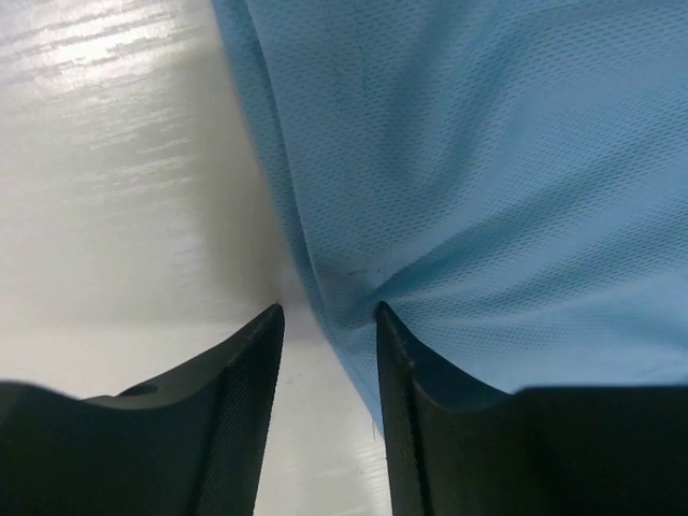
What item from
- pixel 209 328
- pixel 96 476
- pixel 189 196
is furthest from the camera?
pixel 209 328

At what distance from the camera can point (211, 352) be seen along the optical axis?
9.8 centimetres

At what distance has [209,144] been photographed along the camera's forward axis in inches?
4.42

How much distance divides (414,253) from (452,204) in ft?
0.064

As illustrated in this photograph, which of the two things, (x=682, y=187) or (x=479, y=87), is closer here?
(x=479, y=87)

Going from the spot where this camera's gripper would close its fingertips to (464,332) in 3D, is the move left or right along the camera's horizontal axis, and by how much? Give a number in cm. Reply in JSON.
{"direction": "right", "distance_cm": 5.1}

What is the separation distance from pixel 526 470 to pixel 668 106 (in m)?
0.120

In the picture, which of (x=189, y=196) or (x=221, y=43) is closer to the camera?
(x=221, y=43)

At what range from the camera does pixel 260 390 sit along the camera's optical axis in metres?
0.107

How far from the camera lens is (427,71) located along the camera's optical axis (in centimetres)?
10.1

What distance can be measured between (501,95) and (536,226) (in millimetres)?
44

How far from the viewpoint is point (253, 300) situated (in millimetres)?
145

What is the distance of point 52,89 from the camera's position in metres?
0.099

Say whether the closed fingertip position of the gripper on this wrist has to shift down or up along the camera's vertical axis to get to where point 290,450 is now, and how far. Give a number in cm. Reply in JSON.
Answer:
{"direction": "down", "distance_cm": 7.5}

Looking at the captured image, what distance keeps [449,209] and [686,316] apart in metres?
0.117

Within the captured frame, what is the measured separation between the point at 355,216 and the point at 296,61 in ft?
0.145

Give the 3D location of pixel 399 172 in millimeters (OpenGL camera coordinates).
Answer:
(15, 25, -116)

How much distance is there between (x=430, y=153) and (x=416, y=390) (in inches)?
2.54

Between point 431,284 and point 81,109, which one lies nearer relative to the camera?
point 81,109

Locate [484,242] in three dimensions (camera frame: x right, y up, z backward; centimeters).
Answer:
(4.4, 0.6, -13.2)

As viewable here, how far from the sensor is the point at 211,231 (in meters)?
0.127

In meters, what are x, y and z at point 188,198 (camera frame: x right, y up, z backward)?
(-0.044, 0.018, -0.120)

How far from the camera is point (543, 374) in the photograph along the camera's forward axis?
17.7cm

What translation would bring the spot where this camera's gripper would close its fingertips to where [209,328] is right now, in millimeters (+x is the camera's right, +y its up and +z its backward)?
(-42, -7, 0)

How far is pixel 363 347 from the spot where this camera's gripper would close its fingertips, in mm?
21

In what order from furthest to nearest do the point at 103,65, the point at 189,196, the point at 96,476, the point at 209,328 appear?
the point at 209,328 > the point at 189,196 > the point at 103,65 > the point at 96,476

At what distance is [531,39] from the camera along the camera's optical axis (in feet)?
0.322
